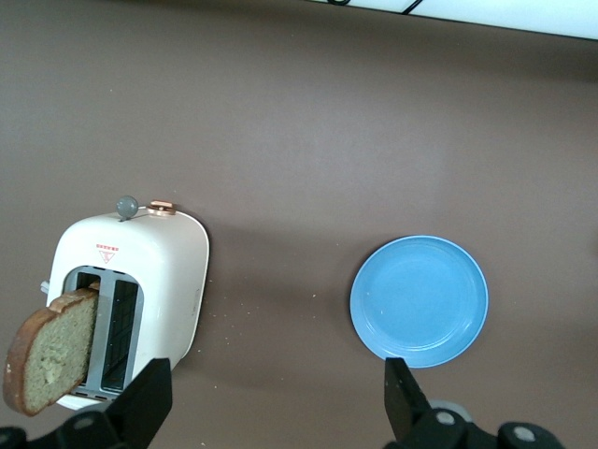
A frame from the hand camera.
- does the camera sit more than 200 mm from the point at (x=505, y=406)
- yes
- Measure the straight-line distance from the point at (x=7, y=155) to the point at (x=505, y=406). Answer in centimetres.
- 84.7 cm
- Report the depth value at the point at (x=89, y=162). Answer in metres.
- 0.528 m
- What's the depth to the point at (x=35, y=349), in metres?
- 0.320 m
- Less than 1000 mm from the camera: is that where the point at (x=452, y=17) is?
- yes
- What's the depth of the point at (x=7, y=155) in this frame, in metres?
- 0.528 m
